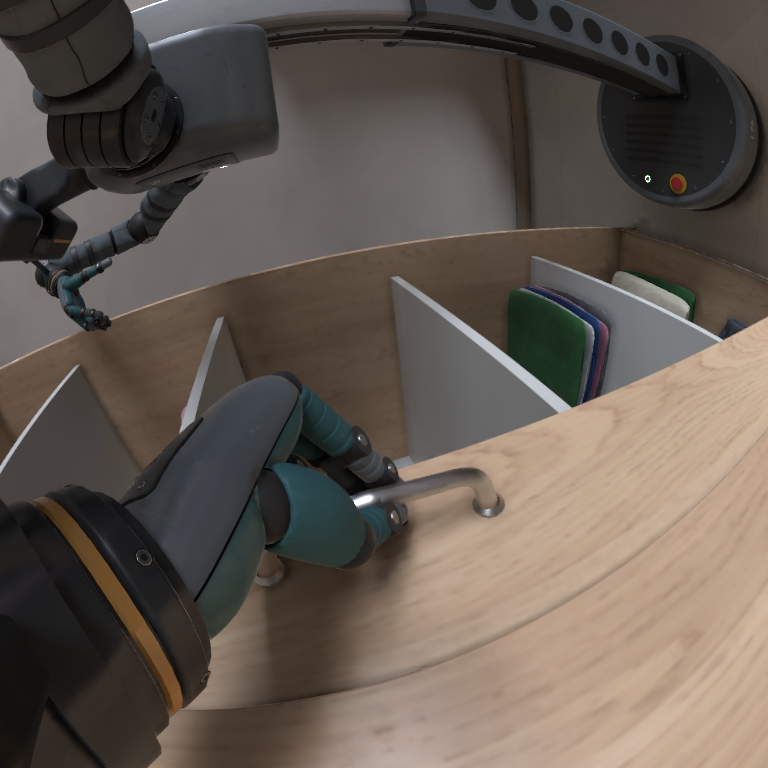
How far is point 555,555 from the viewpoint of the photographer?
171 mm

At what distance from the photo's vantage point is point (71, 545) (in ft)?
0.14

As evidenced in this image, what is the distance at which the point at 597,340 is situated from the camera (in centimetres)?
62.7

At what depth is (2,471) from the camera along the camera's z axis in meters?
0.32

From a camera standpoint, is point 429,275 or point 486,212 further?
point 486,212

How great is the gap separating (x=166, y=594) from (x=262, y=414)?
0.213 ft

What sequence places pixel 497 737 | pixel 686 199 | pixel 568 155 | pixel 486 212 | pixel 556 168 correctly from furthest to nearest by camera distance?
pixel 486 212 > pixel 556 168 > pixel 568 155 > pixel 686 199 > pixel 497 737

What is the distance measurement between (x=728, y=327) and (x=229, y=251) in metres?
1.52

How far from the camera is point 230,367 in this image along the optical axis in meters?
0.65

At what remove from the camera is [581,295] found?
2.310ft

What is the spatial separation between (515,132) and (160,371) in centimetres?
152.6

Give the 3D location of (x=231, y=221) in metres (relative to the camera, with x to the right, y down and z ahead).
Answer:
(-0.527, -0.562, 1.082)

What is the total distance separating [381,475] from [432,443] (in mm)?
621

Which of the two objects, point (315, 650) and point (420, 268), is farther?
point (420, 268)

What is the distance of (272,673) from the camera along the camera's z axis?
0.13 metres

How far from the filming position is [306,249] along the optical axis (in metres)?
1.22

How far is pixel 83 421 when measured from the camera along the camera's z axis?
0.59 meters

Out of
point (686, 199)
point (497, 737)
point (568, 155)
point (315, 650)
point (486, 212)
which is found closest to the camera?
point (497, 737)

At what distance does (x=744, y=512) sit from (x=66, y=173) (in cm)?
72.3

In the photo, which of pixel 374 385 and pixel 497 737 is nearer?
pixel 497 737

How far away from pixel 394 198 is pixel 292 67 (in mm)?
627

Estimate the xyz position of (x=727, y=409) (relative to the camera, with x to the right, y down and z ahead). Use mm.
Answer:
(331, 25, 234)

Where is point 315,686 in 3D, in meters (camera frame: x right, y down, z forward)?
(-0.032, 0.143, 0.126)
